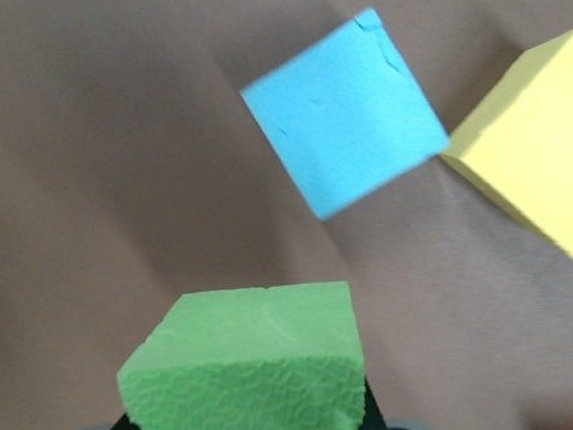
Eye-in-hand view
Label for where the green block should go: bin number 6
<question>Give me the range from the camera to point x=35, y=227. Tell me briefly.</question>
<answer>Looks like 27.7 cm.</answer>
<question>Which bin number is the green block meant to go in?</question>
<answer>The green block should go in bin number 6.</answer>
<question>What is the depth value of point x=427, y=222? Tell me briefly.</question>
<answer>The camera is 24.9 cm from point x=427, y=222.</answer>
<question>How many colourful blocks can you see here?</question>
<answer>There are three colourful blocks.</answer>
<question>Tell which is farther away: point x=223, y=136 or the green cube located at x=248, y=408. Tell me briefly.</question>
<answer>Point x=223, y=136 is deeper.</answer>
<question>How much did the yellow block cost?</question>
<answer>Can't tell from the photo.</answer>
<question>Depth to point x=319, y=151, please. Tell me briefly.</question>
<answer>The depth is 19.1 cm.</answer>
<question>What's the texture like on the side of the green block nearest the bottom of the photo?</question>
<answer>Bumpy and pebbled.</answer>
